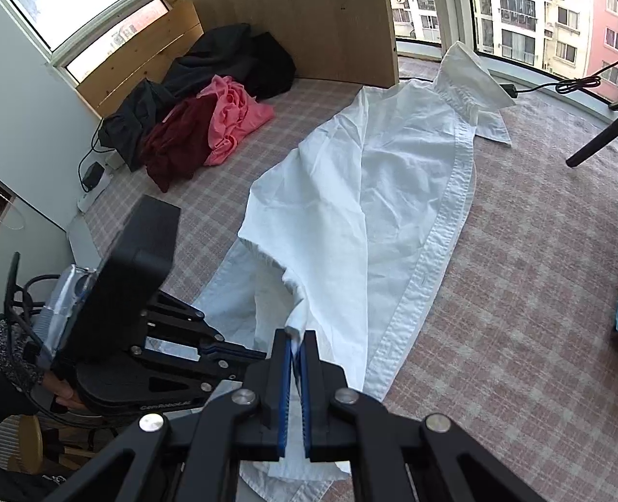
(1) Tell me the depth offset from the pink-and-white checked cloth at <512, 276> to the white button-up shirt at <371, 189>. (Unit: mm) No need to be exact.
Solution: 93 millimetres
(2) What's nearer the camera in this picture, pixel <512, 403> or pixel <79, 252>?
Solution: pixel <512, 403>
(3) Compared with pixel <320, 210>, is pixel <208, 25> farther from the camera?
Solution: yes
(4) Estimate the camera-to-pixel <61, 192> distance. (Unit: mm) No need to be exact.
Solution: 611 millimetres
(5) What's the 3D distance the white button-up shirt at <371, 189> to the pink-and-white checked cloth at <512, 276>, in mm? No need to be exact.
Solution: 187 millimetres
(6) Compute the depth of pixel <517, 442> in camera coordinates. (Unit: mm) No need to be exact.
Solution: 174 millimetres
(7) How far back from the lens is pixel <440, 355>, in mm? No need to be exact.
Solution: 243 millimetres
